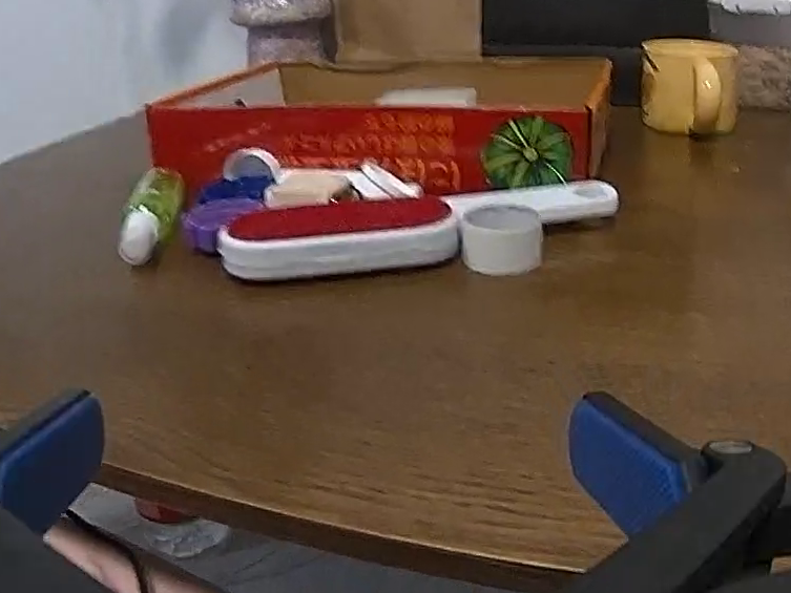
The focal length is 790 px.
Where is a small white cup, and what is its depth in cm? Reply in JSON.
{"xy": [503, 241], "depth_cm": 40.5}
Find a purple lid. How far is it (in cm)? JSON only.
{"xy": [214, 223], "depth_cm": 46.5}
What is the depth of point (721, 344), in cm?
31.7
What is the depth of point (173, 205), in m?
0.511
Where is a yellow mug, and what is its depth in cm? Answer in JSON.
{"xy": [690, 86], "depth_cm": 65.2}
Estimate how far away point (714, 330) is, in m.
0.330
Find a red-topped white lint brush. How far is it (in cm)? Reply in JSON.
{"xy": [338, 241], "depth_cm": 41.2}
